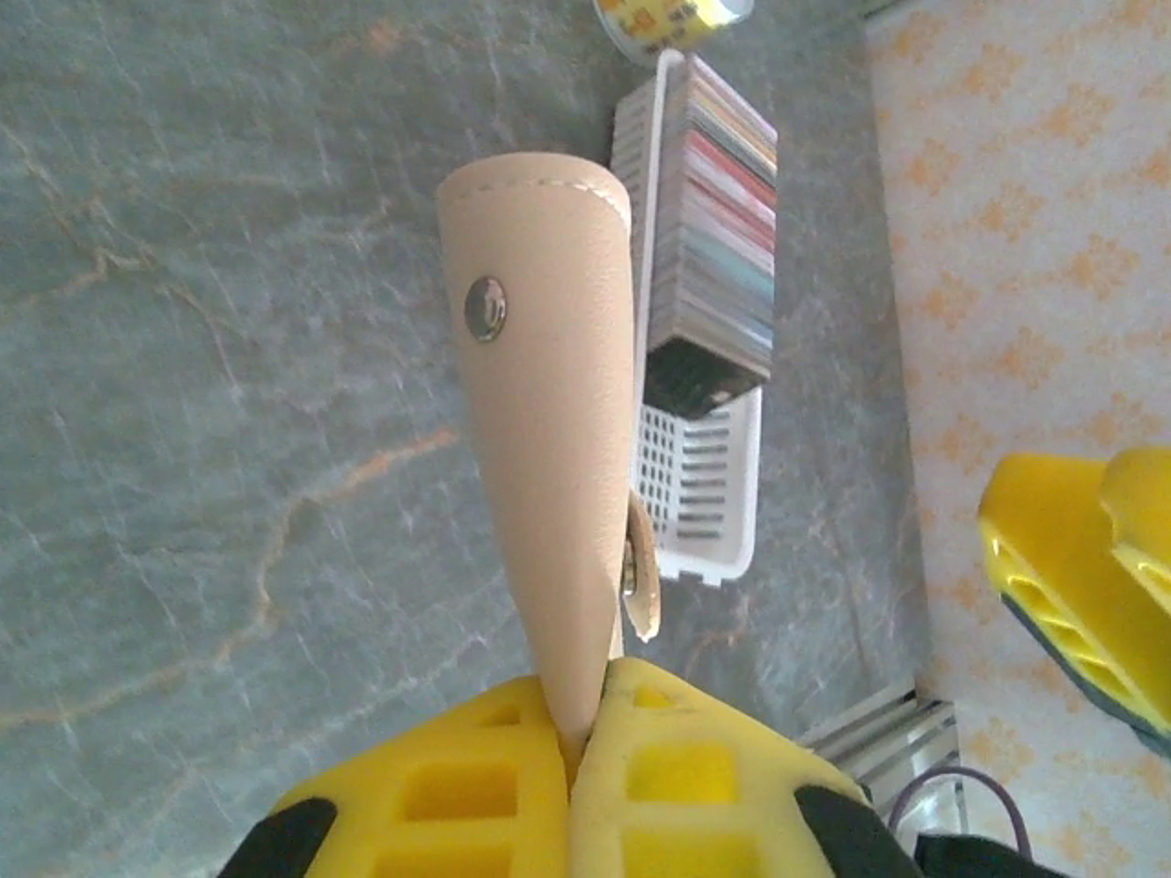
Query: Based on the photo, is the card holder at (551, 421) narrow enough to grip with fingers that open to 4 cm?
Result: Yes
Query: If the gripper picked up the white tray at (705, 522), would it bring it closer to the camera or farther from the camera to place it at the card holder at (551, 421)?
Result: closer
